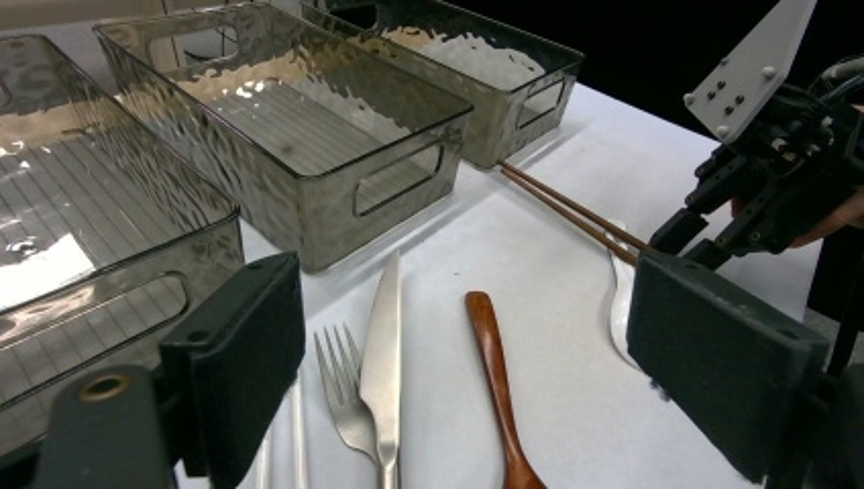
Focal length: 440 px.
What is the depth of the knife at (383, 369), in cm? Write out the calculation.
Actual size ≈ 2.0 cm
Edges: (361, 369), (400, 369)
Size in the image = 400 - 361 = 39 px
Distance = focal length * actual size / size in the image = 440 * 2.0 / 39 = 22.6 cm
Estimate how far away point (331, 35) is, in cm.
38.8
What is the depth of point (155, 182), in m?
0.281
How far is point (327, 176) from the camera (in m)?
0.239
